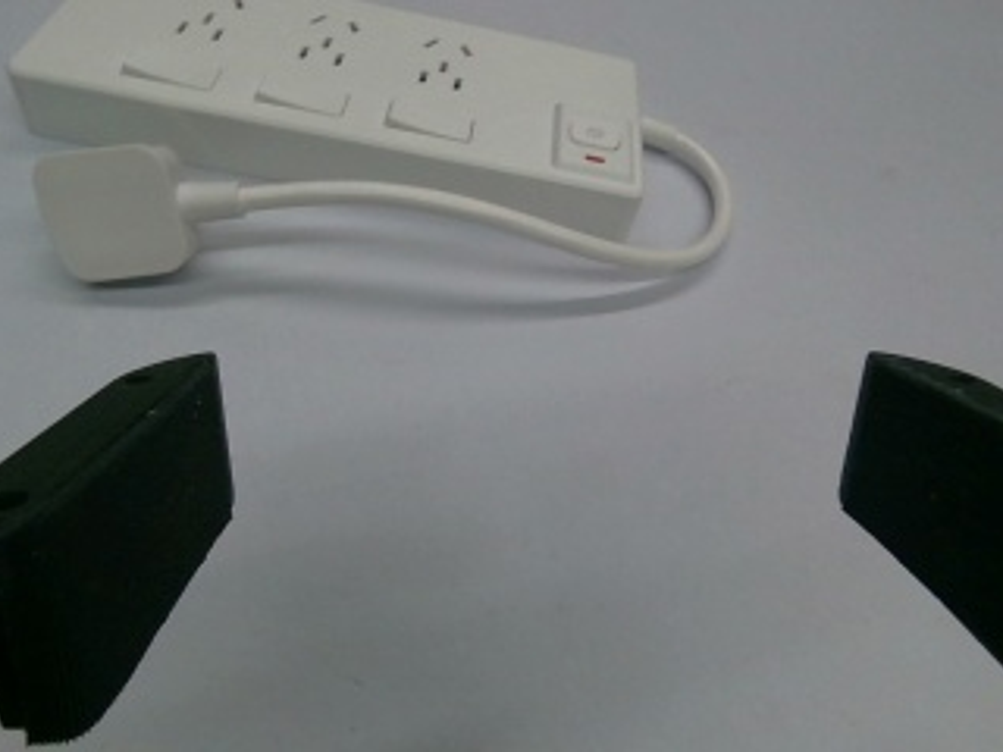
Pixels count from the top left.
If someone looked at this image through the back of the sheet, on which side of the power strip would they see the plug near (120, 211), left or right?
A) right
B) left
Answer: A
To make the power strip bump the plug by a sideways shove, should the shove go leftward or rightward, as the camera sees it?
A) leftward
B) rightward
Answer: A
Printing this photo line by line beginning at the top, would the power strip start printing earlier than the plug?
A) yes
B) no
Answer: A
